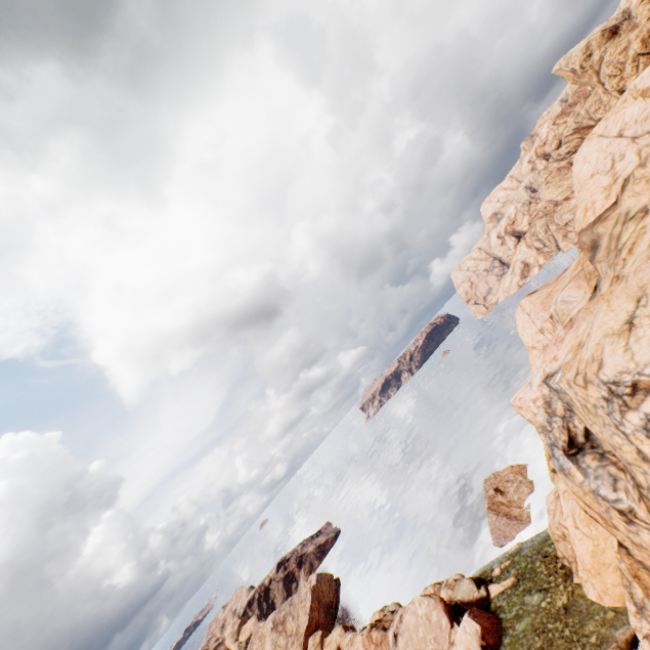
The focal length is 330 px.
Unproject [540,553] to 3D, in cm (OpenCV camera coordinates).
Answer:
(2403, 2534, 3635)

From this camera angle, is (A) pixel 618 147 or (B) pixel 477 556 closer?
(A) pixel 618 147

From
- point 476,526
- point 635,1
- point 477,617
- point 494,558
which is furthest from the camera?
point 635,1

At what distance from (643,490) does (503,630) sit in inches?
1124

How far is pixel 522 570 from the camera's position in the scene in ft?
119

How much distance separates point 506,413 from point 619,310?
68.2 m

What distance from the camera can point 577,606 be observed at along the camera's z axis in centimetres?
2656

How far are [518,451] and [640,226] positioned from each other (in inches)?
1922

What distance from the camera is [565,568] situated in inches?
1229

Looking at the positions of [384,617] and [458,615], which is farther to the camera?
[384,617]

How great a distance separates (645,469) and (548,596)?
28.0 metres

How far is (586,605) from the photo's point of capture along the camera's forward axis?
85.4ft

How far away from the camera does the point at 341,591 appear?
246 feet

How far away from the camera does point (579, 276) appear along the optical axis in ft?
99.1

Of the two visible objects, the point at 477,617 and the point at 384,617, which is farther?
the point at 384,617

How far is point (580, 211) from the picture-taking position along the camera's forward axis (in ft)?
107

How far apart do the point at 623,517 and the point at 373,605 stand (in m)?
63.1

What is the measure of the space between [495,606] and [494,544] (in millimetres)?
11961

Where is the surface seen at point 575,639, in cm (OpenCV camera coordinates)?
(1863, 2331, 2429)

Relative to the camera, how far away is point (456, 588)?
132ft

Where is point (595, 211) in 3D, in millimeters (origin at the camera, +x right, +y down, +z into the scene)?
(25870, -10866, 31223)

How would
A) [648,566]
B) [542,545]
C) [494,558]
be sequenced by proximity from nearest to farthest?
[648,566] → [542,545] → [494,558]

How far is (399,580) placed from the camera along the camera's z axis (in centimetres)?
5873
